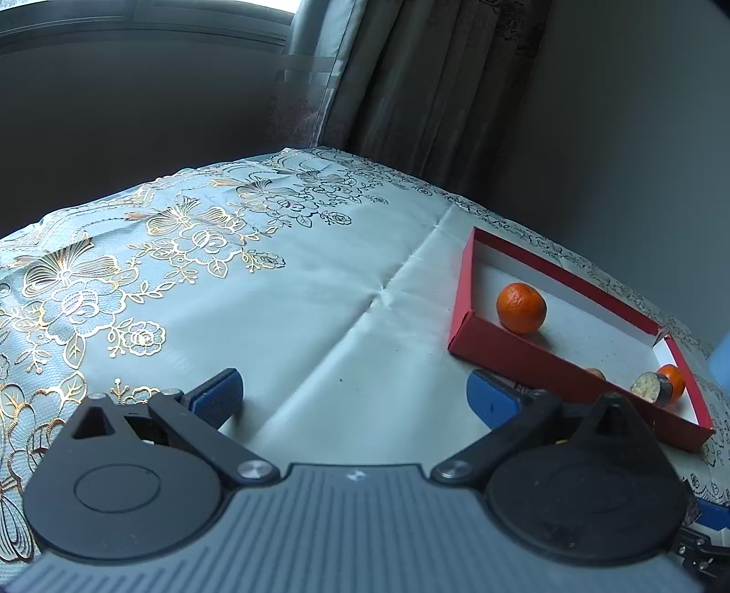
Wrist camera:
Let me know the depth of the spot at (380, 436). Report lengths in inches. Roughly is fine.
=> About 6in.
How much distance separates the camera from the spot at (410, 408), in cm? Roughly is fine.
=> 17cm or so.
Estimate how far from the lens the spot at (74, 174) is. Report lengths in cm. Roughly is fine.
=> It's about 50cm away.
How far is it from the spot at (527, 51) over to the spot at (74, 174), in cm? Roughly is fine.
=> Close to 146cm.
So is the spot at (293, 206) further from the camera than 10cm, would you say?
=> yes
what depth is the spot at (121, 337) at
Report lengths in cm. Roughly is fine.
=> 15cm.
